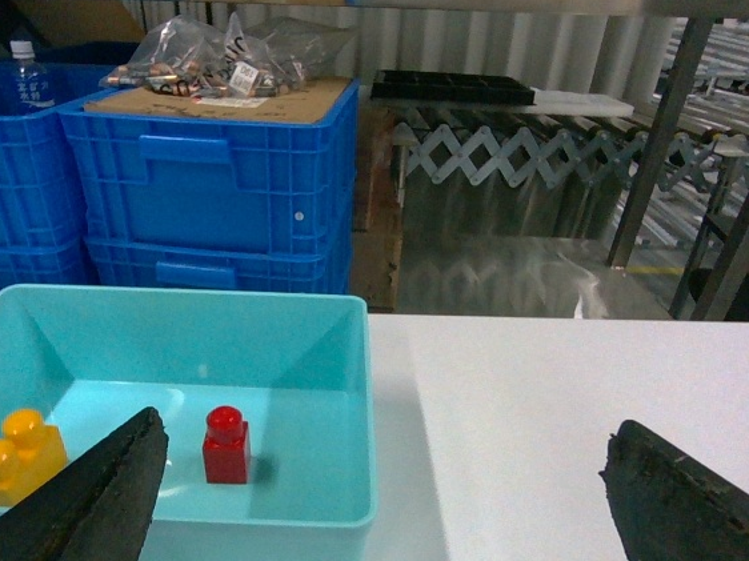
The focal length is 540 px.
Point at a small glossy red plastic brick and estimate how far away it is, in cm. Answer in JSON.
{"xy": [225, 448], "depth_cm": 38.5}
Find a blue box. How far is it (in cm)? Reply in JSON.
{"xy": [300, 375], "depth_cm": 49.6}
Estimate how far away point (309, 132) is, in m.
0.58
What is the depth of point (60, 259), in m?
0.66
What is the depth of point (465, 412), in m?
0.49
